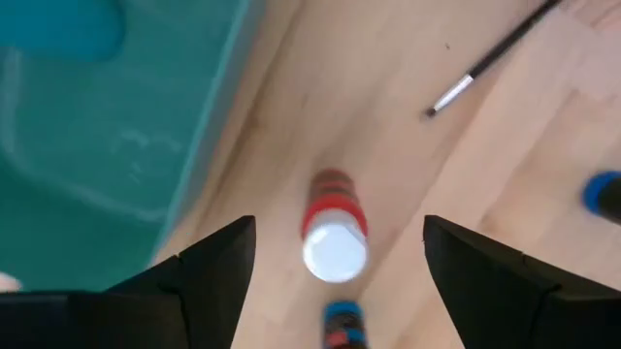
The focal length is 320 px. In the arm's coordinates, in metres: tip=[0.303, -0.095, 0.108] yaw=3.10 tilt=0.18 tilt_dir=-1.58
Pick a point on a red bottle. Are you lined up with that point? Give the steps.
Red bottle: at (335, 228)
Spot straight below the gripper: (335, 203)
Error right in the picture ≈ -0.001 m
Error up in the picture ≈ -0.006 m
Picture right, in the arm's axes = (cos(yaw), sin(yaw)) = (cos(3.10), sin(3.10)) = (-0.999, 0.042)
Picture up, in the arm's axes = (-sin(yaw), cos(yaw)) = (-0.042, -0.999)
Move = error right · picture right + error up · picture up = -0.001 · (-0.999, 0.042) + (-0.006) · (-0.042, -0.999) = (0.001, 0.006) m
Target = tip + move = (0.303, -0.095) + (0.001, 0.006) = (0.304, -0.089) m
Length of the move = √(0.001² + 0.006²) = 0.006 m
Lined up (within 0.02 m)? 0.006 < 0.02, so yes
